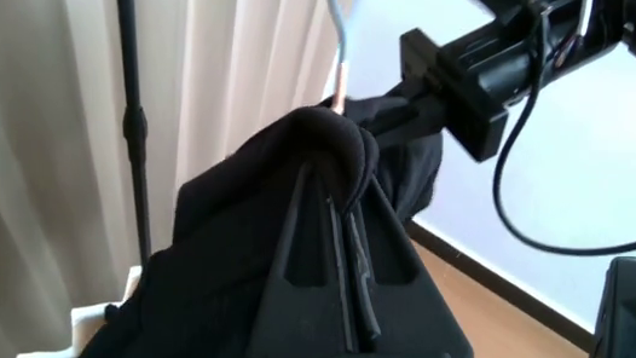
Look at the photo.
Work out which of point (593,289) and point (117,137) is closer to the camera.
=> point (117,137)
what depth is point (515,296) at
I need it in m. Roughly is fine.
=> 1.5 meters
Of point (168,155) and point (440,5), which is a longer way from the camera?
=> point (440,5)
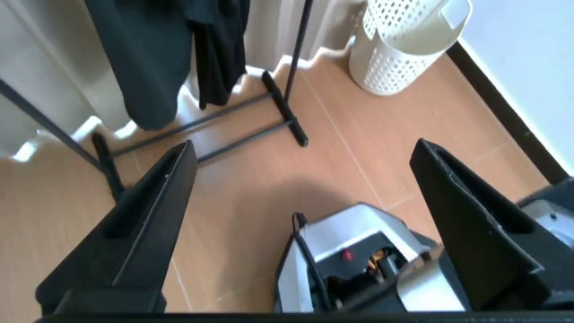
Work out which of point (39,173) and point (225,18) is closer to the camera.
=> point (225,18)
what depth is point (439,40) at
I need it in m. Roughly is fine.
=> 1.3 meters
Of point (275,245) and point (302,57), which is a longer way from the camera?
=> point (302,57)
